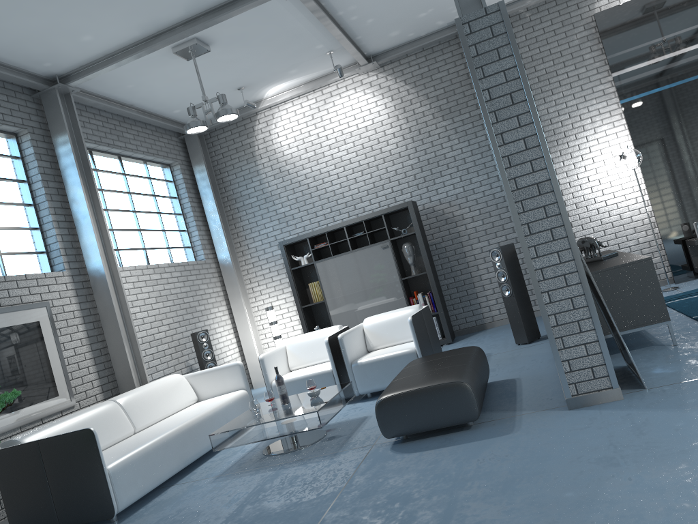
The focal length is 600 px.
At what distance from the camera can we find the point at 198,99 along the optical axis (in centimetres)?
803

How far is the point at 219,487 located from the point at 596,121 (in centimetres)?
635

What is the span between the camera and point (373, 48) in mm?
7996

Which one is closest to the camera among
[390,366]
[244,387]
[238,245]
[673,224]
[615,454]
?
[615,454]

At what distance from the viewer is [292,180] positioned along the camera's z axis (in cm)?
888

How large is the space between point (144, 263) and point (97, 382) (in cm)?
202

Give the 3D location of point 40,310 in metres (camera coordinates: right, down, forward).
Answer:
(-2.86, 0.45, 5.61)

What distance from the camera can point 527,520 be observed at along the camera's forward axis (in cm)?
240

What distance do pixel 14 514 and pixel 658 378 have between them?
14.3 feet

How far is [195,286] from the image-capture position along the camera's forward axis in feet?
27.3

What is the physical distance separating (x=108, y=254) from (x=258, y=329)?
3.18 metres

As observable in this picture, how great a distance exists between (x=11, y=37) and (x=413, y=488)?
5.08 meters

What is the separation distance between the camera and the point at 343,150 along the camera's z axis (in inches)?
340

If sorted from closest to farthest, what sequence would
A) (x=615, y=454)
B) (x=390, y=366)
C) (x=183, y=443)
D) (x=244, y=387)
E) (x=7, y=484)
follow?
(x=615, y=454) < (x=7, y=484) < (x=183, y=443) < (x=390, y=366) < (x=244, y=387)

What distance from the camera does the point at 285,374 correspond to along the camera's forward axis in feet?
21.0

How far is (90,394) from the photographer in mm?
5928

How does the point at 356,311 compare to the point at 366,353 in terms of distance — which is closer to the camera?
the point at 366,353

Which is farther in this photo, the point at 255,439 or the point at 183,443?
the point at 183,443

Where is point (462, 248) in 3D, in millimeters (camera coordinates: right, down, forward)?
(1548, -181, 8245)

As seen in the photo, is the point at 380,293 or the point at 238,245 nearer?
the point at 380,293

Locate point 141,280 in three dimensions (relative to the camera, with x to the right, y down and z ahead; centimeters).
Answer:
(-247, 22, 719)

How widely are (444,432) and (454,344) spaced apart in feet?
12.3

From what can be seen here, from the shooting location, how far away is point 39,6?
500 centimetres
